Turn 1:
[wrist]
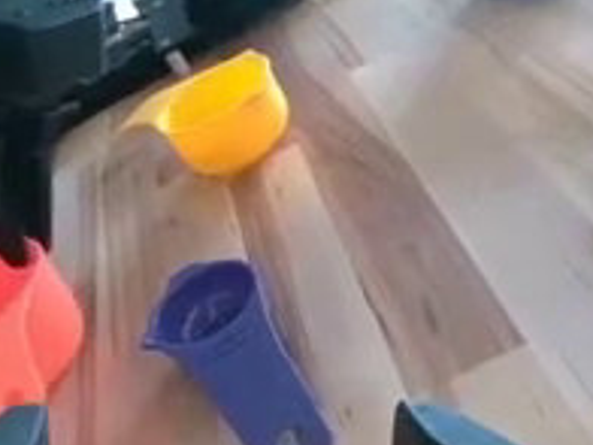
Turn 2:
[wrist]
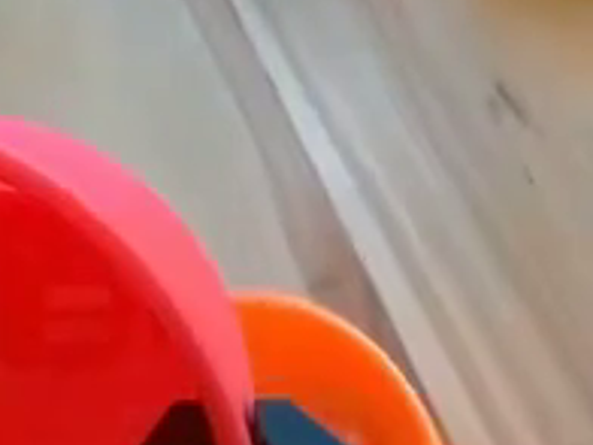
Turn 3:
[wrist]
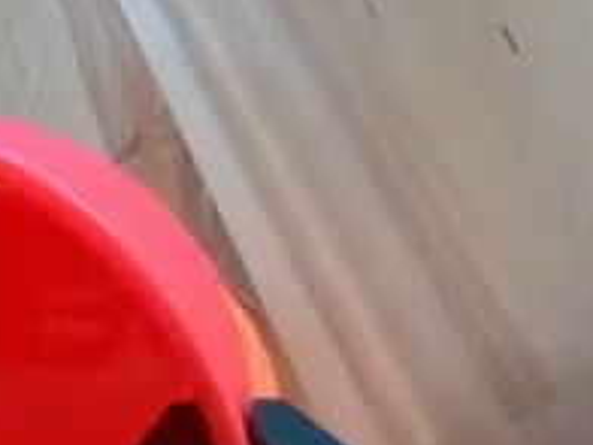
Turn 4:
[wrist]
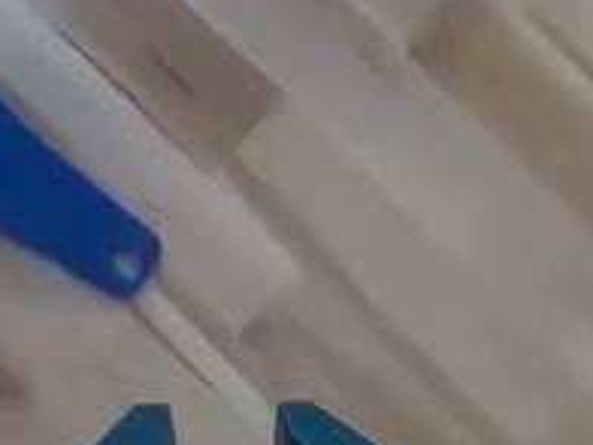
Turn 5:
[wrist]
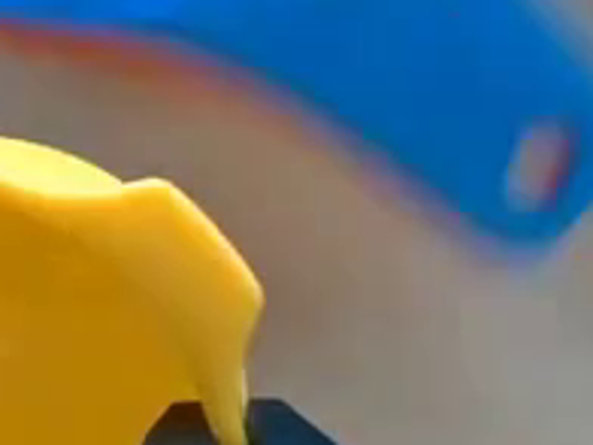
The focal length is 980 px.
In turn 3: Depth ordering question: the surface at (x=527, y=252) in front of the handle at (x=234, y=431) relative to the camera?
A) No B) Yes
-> A
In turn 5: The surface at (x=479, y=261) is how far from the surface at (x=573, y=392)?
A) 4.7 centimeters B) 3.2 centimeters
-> B
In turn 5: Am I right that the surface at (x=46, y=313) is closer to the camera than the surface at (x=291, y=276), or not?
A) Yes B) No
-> A
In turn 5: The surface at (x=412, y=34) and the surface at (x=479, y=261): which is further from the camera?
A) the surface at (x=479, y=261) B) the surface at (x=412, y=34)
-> A
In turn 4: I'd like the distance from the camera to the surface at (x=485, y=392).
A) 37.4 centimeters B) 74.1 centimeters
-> A
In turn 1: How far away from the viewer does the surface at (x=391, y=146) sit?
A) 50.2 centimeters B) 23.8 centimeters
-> A
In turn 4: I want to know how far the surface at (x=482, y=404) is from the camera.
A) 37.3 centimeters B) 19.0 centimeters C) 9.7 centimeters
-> A
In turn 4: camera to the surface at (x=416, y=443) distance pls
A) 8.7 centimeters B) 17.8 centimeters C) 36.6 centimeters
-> C
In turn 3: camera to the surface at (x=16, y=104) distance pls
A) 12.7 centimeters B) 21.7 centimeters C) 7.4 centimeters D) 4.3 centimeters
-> B
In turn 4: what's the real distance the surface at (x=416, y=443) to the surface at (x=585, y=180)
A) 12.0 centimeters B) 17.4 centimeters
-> A
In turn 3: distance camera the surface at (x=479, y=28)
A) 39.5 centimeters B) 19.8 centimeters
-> B
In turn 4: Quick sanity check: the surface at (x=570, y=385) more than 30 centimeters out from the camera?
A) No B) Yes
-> B
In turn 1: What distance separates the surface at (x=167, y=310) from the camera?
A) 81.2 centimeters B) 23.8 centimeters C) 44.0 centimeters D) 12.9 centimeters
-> C
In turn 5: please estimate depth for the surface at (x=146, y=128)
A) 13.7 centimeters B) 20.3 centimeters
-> B
